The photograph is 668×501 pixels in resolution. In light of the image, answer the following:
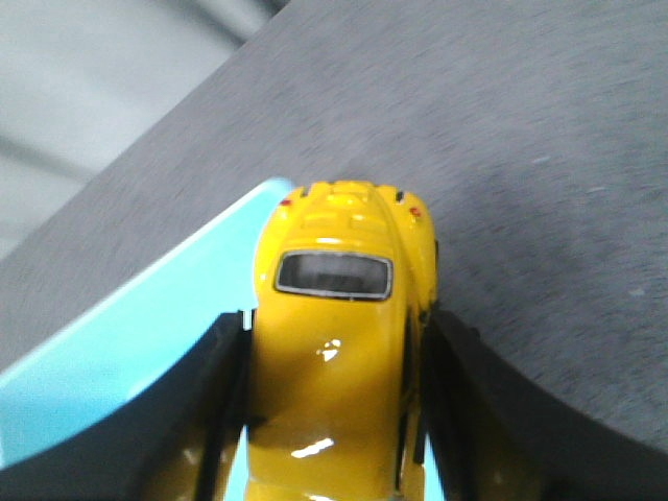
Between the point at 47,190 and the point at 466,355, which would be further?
the point at 47,190

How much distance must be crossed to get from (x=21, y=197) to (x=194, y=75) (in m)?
0.190

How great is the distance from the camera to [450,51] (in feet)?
1.189

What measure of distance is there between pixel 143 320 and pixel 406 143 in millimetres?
209

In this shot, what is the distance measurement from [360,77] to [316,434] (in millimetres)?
324

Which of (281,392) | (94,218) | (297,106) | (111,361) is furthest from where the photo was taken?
(94,218)

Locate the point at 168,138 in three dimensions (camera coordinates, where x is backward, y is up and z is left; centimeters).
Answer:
(-45.8, 7.9, 14.8)

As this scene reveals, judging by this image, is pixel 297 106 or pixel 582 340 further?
pixel 297 106

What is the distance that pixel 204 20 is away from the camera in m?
0.418

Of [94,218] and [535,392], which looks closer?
[535,392]

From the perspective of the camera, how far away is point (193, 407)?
80mm

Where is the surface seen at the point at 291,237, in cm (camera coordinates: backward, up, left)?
(-11.8, -0.2, 1.0)

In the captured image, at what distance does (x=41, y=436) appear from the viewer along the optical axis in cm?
31.8

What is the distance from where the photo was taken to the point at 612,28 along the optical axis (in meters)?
0.318

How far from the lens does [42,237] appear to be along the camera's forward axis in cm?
49.3

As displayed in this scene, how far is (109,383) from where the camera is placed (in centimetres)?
37.2

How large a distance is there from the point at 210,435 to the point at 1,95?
1.320 feet

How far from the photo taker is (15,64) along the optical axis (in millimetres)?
374

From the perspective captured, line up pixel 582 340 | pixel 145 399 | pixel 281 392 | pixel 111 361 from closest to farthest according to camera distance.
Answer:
pixel 145 399 → pixel 281 392 → pixel 582 340 → pixel 111 361

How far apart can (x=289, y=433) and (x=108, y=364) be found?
0.945 ft

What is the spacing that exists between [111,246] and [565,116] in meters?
0.371

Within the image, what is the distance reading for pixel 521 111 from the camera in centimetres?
32.8

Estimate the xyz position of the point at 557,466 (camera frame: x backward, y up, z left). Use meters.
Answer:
(-0.063, -0.029, -0.027)
